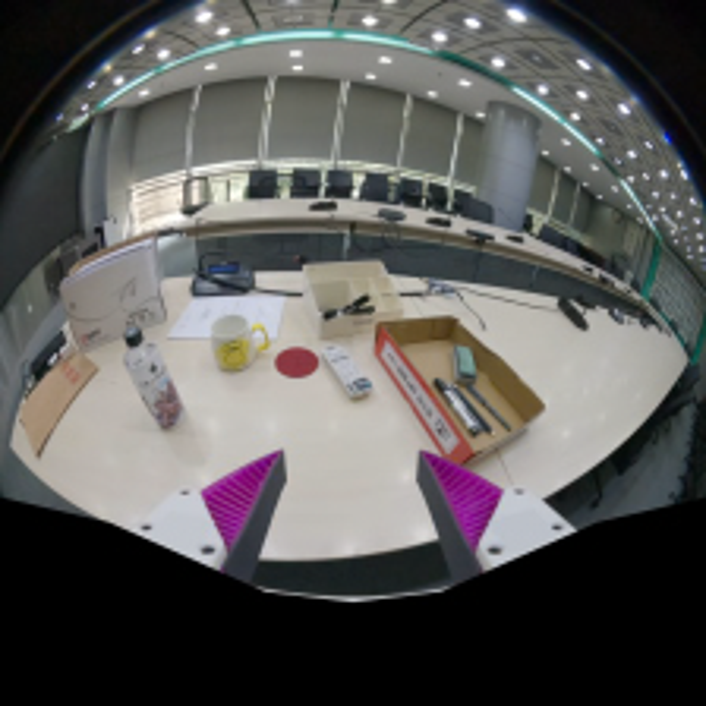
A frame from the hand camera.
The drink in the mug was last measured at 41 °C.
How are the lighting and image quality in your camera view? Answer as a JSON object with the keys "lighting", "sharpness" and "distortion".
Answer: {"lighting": "bright indoor ceiling lights", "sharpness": "slightly soft, low resolution", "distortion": "strong fisheye curvature"}
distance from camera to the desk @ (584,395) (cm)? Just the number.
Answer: 57.5
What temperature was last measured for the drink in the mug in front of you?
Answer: 41 °C
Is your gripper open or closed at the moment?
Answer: Your gripper is open.
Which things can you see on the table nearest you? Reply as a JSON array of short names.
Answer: ["bottle", "mug", "red disc", "white remote control", "open cardboard box", "pale plastic bin", "sheets of paper", "white bag or box", "brown cardboard piece", "dark desk device"]
